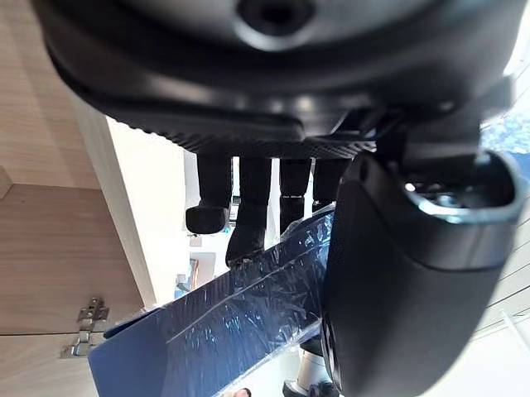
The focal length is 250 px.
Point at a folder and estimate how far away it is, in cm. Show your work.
Pixel: (239, 322)
Edge pixels: (206, 284), (254, 367)
Size in the image = sqrt((254 - 206)^2 + (367 - 284)^2) = 96 px
True size ≈ 3.6 cm
Distance = focal length * true size / size in the image = 250 * 3.6 / 96 = 9.4 cm
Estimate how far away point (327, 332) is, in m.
0.072
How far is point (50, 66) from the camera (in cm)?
41.2
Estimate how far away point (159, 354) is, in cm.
9.1
